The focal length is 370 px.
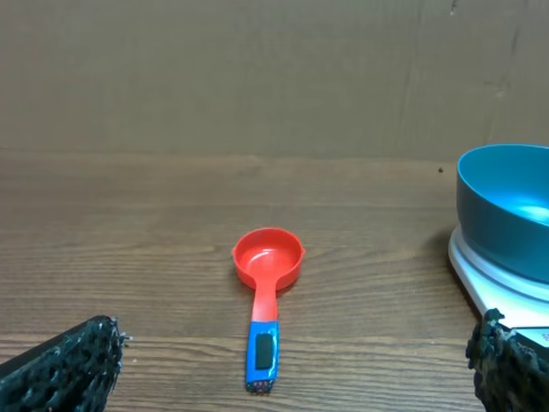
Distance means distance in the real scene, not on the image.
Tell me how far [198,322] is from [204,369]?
4.5 cm

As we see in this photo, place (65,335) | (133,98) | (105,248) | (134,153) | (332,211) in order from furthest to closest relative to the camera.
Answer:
(134,153) > (133,98) > (332,211) > (105,248) > (65,335)

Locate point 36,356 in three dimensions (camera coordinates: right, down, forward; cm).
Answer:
(-4.5, 2.9, 7.4)

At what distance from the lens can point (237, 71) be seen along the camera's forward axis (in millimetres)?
550

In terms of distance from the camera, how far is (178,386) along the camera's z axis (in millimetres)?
262

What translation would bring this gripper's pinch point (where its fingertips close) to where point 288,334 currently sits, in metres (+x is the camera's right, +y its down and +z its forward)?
(0.006, 0.069, 0.203)

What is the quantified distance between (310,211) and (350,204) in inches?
2.21

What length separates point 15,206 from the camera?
47.7cm

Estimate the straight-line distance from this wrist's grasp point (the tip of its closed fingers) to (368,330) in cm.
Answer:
22.8

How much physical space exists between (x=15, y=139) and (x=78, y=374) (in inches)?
26.48

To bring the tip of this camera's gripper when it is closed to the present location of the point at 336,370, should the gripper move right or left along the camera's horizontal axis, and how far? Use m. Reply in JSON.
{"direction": "right", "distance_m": 0.040}

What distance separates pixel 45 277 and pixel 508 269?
1.367ft

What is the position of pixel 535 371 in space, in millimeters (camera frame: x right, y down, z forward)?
(52, 33, 70)

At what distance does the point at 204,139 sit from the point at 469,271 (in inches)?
17.19

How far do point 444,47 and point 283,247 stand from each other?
39.0 centimetres

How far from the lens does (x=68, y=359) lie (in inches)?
3.15

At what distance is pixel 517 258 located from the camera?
0.277 m

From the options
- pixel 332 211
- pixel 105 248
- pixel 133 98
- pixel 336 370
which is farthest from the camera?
pixel 133 98

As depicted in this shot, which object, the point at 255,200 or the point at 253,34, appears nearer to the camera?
the point at 255,200

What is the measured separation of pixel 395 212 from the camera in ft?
1.487

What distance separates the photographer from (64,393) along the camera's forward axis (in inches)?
3.16

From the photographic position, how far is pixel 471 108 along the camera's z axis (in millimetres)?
556

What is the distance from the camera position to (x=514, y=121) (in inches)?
22.15

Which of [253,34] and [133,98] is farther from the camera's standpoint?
[133,98]

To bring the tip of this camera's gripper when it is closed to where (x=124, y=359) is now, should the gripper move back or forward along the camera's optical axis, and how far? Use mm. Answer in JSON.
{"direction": "forward", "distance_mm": 187}

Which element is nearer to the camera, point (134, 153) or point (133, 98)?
point (133, 98)

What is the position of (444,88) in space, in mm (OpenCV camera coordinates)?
(258, -178, 544)
